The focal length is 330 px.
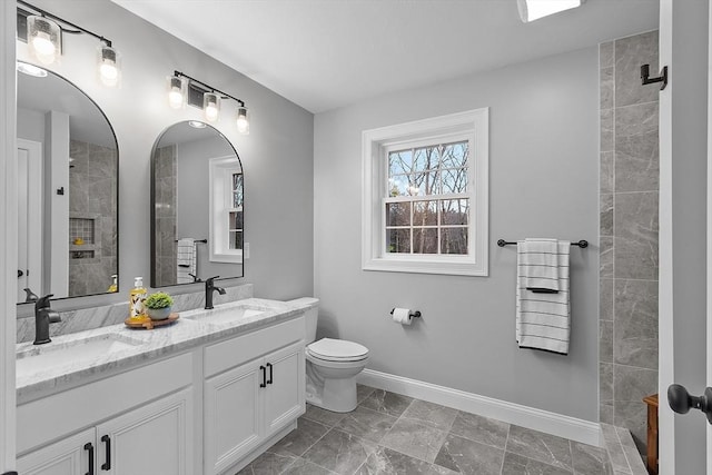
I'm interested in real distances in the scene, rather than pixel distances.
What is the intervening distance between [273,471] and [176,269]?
4.30ft

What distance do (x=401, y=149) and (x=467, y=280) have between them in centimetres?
132

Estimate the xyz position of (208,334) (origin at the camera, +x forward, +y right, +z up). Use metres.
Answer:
(1.58, -0.72, -0.47)

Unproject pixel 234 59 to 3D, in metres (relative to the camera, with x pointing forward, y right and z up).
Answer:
(2.31, -0.86, 1.26)

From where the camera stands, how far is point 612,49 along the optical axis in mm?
2062

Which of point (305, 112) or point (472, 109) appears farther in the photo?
point (305, 112)

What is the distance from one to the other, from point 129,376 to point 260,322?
0.70m

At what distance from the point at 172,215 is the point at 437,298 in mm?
2003

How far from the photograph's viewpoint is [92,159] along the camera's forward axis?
65.3 inches

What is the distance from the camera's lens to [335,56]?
2287 millimetres

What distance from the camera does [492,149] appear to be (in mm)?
2451

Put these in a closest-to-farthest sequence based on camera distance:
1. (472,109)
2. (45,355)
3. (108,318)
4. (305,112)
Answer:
(45,355) < (108,318) < (472,109) < (305,112)

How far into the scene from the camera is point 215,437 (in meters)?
1.62

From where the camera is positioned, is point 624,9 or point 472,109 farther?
point 472,109

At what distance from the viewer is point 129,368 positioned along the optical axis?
4.21 ft

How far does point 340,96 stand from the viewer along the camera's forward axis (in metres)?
2.91

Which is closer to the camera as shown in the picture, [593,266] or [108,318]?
[108,318]

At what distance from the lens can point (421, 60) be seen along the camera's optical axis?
2342 mm

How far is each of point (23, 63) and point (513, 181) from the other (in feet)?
9.17

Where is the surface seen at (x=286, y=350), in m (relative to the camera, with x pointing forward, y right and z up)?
(2.10, -0.45, -0.73)

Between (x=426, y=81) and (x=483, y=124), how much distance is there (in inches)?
23.1

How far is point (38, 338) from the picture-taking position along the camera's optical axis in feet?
4.49

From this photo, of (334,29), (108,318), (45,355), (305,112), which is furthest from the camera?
(305,112)
